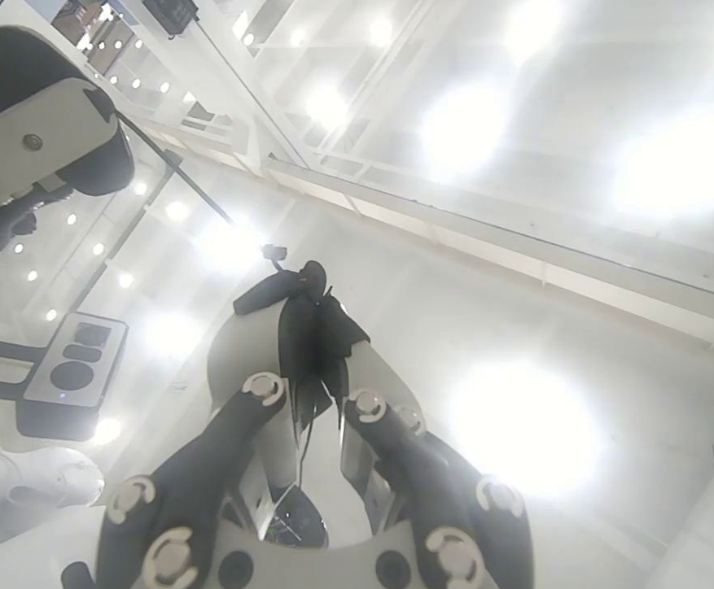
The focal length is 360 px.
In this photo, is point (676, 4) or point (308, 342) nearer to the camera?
point (308, 342)

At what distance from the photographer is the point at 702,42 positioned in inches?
107.12

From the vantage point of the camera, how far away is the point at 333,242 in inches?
154.89

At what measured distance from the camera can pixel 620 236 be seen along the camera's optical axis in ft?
7.484

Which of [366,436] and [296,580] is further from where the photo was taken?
[366,436]

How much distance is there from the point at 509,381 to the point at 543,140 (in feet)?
6.427

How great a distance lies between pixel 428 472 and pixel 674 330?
2.593 m

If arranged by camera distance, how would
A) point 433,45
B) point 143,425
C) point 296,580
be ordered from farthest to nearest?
point 143,425, point 433,45, point 296,580

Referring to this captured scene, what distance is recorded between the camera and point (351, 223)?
3.768 meters

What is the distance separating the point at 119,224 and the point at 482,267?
5.342 metres

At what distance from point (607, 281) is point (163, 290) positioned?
513.8cm

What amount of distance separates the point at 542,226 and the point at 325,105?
111.87 inches

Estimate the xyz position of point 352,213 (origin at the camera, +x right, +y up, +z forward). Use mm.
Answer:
(-64, 783, 3623)

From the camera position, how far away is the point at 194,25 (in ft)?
9.399

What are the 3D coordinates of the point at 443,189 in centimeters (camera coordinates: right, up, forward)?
(67.1, 82.7, 304.5)

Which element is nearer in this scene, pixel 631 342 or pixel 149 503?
pixel 149 503

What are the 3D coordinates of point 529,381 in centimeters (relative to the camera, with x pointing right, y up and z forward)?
(109.1, -56.9, 242.5)

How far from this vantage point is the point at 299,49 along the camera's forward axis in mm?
5031

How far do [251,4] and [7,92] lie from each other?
6749mm

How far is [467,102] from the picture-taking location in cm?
346.2

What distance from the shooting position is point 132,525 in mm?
63

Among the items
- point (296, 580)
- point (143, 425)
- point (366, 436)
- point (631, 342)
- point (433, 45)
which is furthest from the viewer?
point (143, 425)

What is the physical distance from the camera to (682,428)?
203.5cm
